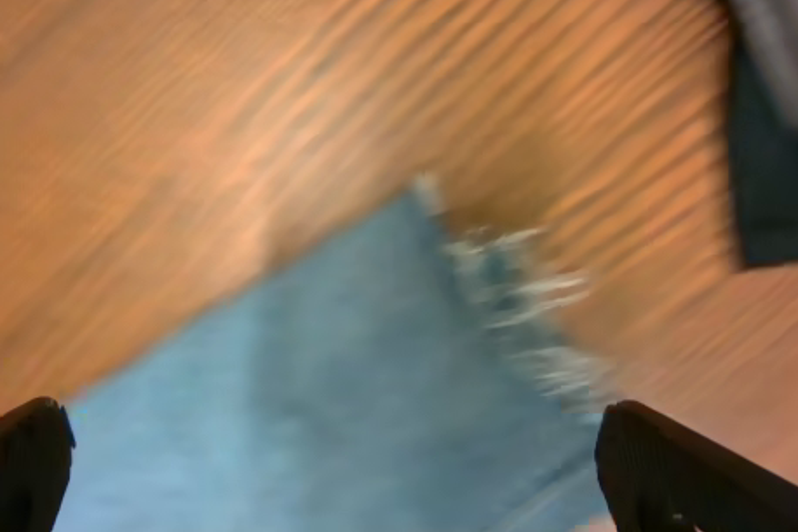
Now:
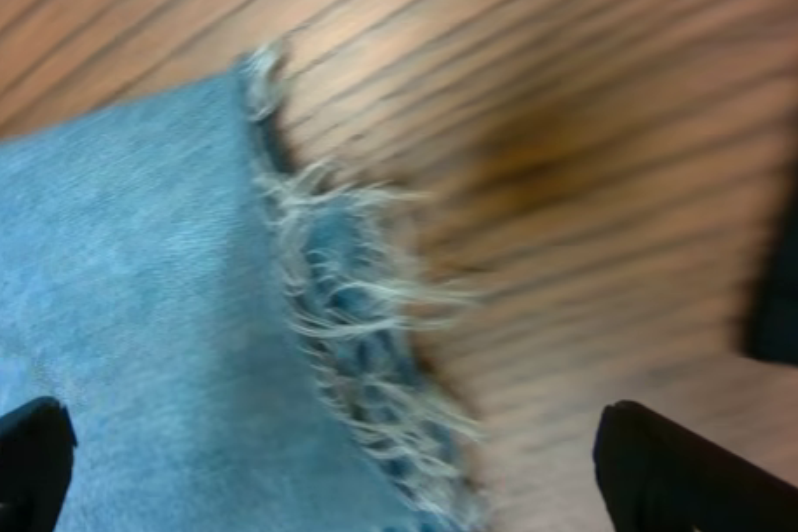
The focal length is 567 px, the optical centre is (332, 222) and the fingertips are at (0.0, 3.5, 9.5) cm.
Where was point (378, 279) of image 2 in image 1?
[527, 284]
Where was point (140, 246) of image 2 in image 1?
[374, 311]
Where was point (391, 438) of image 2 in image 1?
[559, 381]
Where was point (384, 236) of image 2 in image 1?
[523, 258]
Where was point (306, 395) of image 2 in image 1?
[500, 367]
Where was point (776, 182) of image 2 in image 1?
[717, 170]
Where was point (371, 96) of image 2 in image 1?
[489, 183]
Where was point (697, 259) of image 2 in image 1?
[694, 223]
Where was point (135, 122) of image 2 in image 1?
[353, 238]
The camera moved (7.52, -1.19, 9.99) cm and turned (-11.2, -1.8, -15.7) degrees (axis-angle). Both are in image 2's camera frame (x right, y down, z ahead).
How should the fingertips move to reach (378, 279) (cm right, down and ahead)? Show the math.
Same point in image 1: (527, 284)
Lens distortion: small
With the camera's turn undone = (527, 284) rotated by (11.2, 1.8, 15.7) degrees = (536, 227)
Disparity in x = 536 - 378 = 158 px
Pixels from centre = 536 - 332 = 204 px
Depth = (focal length × move right - pixels from centre × move ahead) / disparity = (567 × 7.52 - 204 × 9.99) / 158 = (4263.84 - 2037.96) / 158 = 2225.88 / 158 = 14.1 cm
Right of the camera = (x - centre x) × depth / focal length = (378 - 332) × 14.1 / 567 = 1.1 cm
Down from the camera = (y - centre y) × depth / focal length = (279 - 222) × 14.1 / 567 = 1.4 cm
From the fingertips = (right, down, depth) - fingertips = (1.1, 1.4, 14.1) - (0.0, 3.5, 9.5) = (1.1, -2.1, 4.6) cm
If I closed now, would that point be between the fingertips? no
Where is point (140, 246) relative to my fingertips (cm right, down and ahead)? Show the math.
Same point in image 1: (374, 311)
Lens distortion: small
With the camera's turn undone = (374, 311) rotated by (11.2, 1.8, 15.7) degrees = (381, 211)
Disparity in x = 381 - 140 = 241 px
Pixels from centre = 381 - 332 = 49 px
Depth = (focal length × move right - pixels from centre × move ahead) / disparity = (567 × 7.52 - 49 × 9.99) / 241 = (4263.84 - 489.51) / 241 = 3774.33 / 241 = 15.7 cm
Right of the camera = (x - centre x) × depth / focal length = (140 - 332) × 15.7 / 567 = -5.3 cm
Down from the camera = (y - centre y) × depth / focal length = (246 - 222) × 15.7 / 567 = 0.7 cm
From the fingertips = (right, down, depth) - fingertips = (-5.3, 0.7, 15.7) - (0.0, 3.5, 9.5) = (-5.3, -2.8, 6.2) cm
If I closed now, would that point be between the fingertips? no
